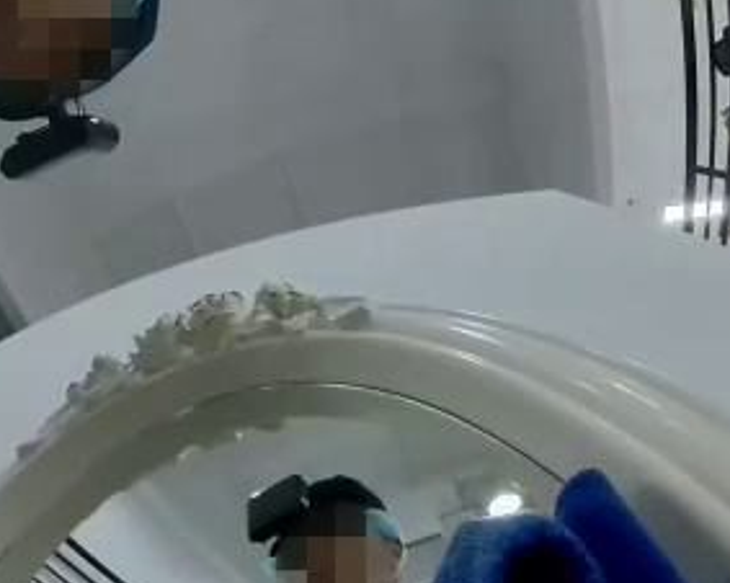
distance camera the point at (537, 457)
About 130 millimeters
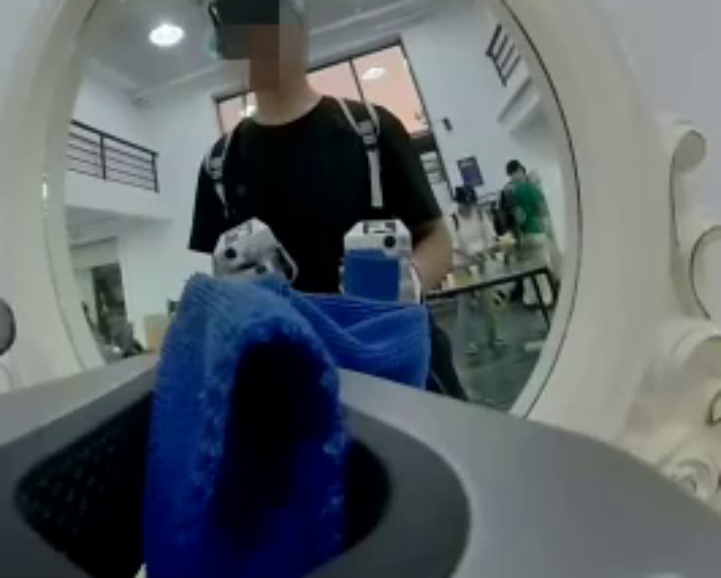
distance camera the point at (90, 470)
About 71 millimeters
